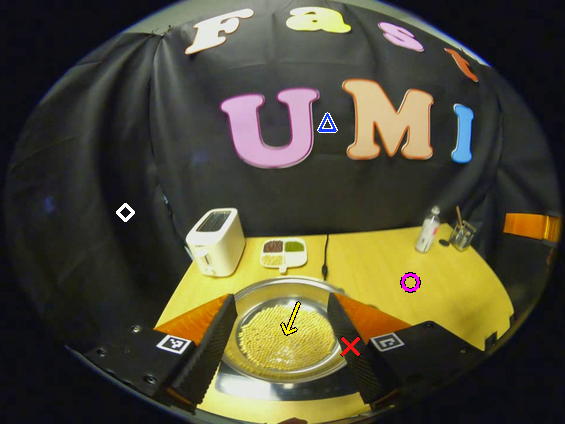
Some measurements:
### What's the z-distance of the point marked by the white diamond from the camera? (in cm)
About 51 centimeters

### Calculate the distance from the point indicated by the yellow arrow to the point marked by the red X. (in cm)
About 31 centimeters

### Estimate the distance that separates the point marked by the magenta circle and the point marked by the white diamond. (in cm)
About 99 centimeters

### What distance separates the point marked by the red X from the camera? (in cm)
About 8 centimeters

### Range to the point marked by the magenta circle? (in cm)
About 43 centimeters

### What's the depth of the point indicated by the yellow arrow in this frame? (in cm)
About 31 centimeters

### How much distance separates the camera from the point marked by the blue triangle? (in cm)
About 49 centimeters

